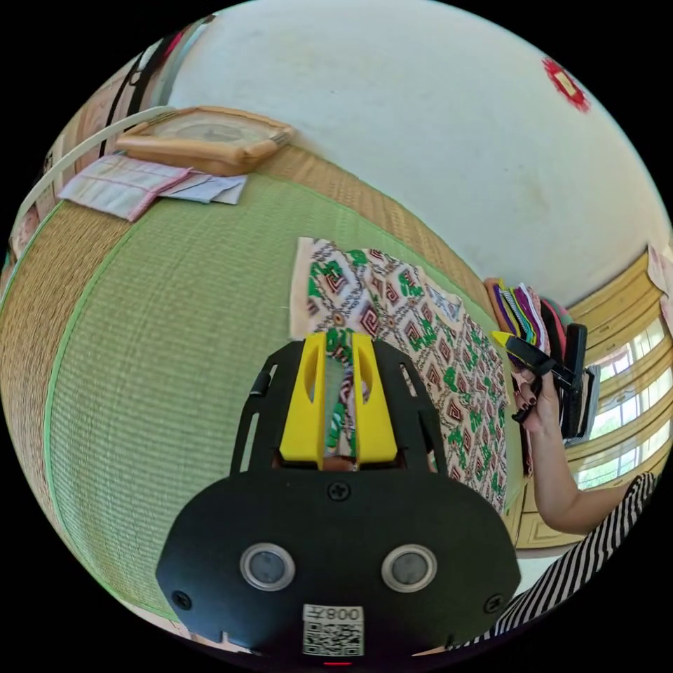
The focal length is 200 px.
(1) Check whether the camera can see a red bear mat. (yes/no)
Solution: No
(2) camera to the green mat at pixel 175,315 distance pls
Solution: 203 mm
(3) Where in the image can you see any shirt?
Solution: 420,329
(4) Can you tell if pixel 266,181 is closer to the camera than pixel 192,366? (yes/no)
Solution: No
(5) How much greater is the camera distance to pixel 343,205 than to pixel 178,338?
Solution: 299 mm
